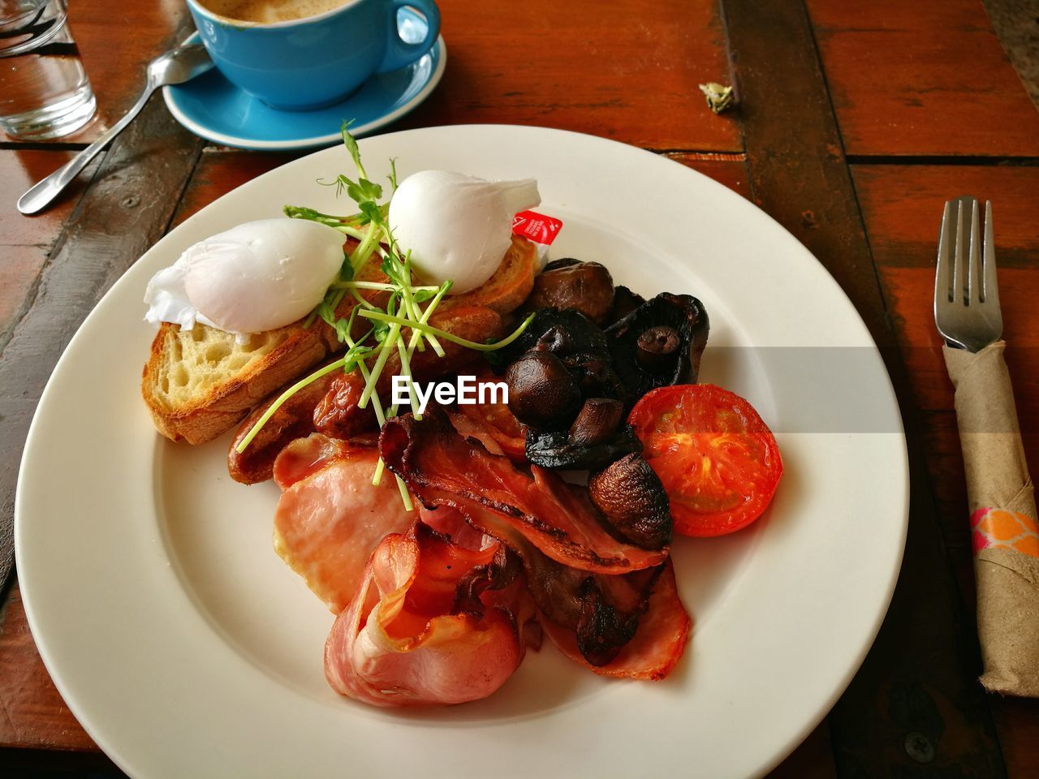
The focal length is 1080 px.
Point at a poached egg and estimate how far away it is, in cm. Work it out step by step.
Location: (248, 277)
Edge pixels: (148, 304), (342, 251)
Apparent size = √((342 − 148)² + (304 − 251)²) = 201 px
Actual size ≈ 7.6 cm
Distance from the camera = focal length × actual size ÷ apparent size = 1080 × 7.6 ÷ 201 = 40.8 cm
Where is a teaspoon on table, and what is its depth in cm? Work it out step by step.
Location: (155, 79)
Edge pixels: (22, 212), (200, 45)
Apparent size = √((200 − 22)² + (212 − 45)²) = 244 px
Actual size ≈ 11.9 cm
Distance from the camera = focal length × actual size ÷ apparent size = 1080 × 11.9 ÷ 244 = 52.7 cm
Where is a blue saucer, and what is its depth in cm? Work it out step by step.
Location: (305, 126)
Edge pixels: (181, 122), (438, 81)
Apparent size = √((438 − 181)² + (122 − 81)²) = 260 px
Actual size ≈ 12.8 cm
Distance from the camera = focal length × actual size ÷ apparent size = 1080 × 12.8 ÷ 260 = 53.2 cm
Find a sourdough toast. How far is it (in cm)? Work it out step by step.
Location: (278, 356)
Edge pixels: (144, 400), (537, 266)
Apparent size = √((537 − 144)² + (400 − 266)²) = 415 px
Actual size ≈ 16.3 cm
Distance from the camera = focal length × actual size ÷ apparent size = 1080 × 16.3 ÷ 415 = 42.4 cm
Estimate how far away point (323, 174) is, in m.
0.482
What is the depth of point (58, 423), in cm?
40.4
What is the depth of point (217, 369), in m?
0.425
